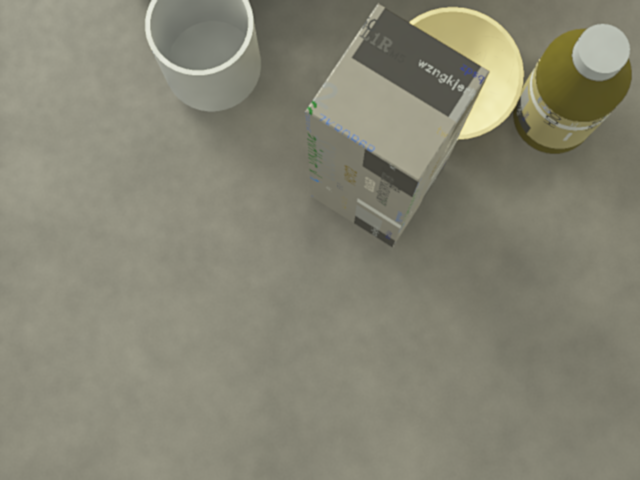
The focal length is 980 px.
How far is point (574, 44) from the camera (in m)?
0.588
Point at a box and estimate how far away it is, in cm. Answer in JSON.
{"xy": [388, 123], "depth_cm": 49.1}
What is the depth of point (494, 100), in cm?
68.8
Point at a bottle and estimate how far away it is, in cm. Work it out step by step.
Position in the image: (573, 88)
Edge pixels: (541, 57), (606, 117)
Apparent span = sqrt((606 - 541)^2 + (117 - 57)^2) = 88 px
True span: about 5.6 cm
Distance = focal length * true span / apparent span = 980 * 5.6 / 88 = 62.4 cm
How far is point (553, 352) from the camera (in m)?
0.667
